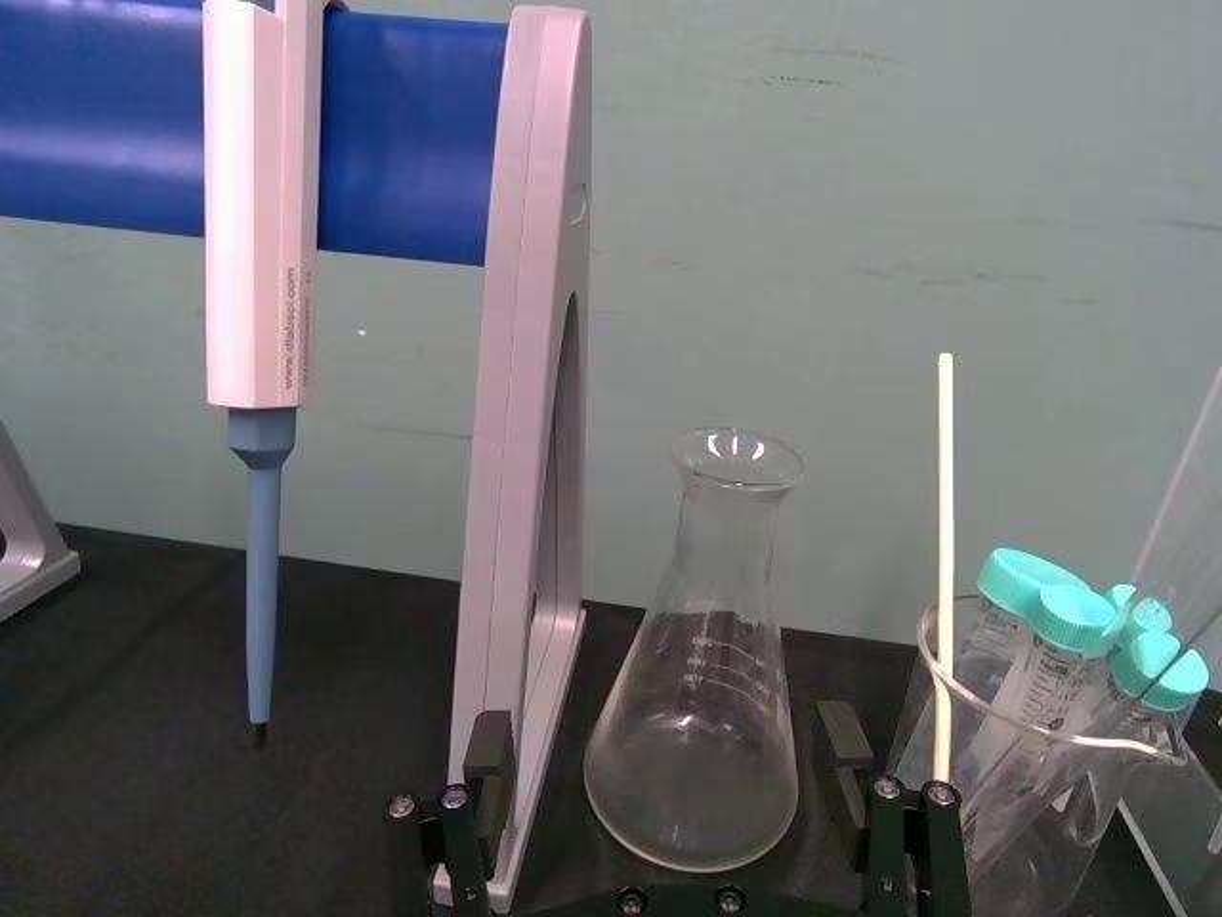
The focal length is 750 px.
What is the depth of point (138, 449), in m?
0.752
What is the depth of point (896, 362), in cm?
59.3
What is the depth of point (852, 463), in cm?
63.2
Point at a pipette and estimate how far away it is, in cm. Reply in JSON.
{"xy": [260, 52], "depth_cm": 18.5}
